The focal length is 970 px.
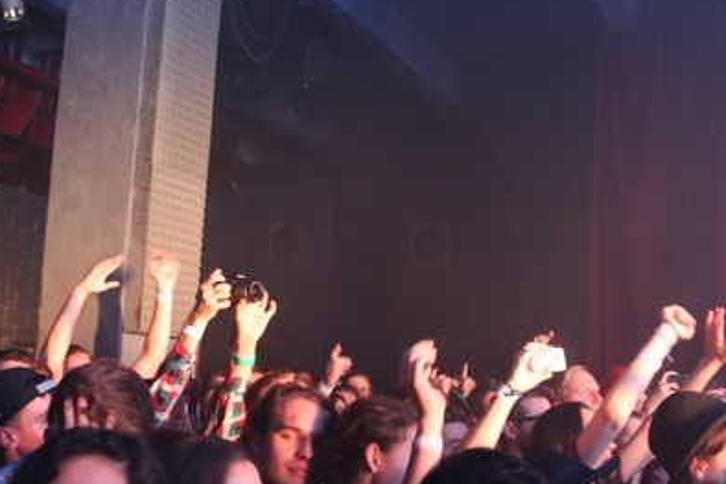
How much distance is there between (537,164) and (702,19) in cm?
307

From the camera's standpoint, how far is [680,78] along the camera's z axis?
862 centimetres

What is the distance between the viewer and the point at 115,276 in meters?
5.58

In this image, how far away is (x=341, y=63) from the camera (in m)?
10.5

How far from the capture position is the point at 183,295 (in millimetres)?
5807

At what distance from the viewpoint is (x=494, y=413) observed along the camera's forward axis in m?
2.60

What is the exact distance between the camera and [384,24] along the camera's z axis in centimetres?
900

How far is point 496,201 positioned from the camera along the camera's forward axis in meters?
11.5

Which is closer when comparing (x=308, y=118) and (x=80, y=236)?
(x=80, y=236)

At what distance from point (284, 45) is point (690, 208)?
4370mm

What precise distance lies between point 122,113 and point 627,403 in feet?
12.7

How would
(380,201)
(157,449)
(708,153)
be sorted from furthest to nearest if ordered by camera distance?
(380,201)
(708,153)
(157,449)

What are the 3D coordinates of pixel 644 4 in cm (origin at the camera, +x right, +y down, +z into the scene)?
(267, -226, 908)

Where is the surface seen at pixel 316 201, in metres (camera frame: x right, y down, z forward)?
(-0.60, -0.53, 12.86)

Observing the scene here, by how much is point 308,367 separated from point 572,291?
11.7 ft

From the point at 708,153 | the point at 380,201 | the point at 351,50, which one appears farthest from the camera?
the point at 380,201

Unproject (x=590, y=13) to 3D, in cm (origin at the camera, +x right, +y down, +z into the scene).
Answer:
(220, -221, 928)

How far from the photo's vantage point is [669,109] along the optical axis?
28.6 feet

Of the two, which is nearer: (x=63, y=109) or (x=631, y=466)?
(x=631, y=466)

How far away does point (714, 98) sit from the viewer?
8297 mm

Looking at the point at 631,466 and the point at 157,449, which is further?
the point at 631,466

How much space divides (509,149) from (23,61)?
5.36 meters

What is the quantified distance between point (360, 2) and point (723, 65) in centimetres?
321
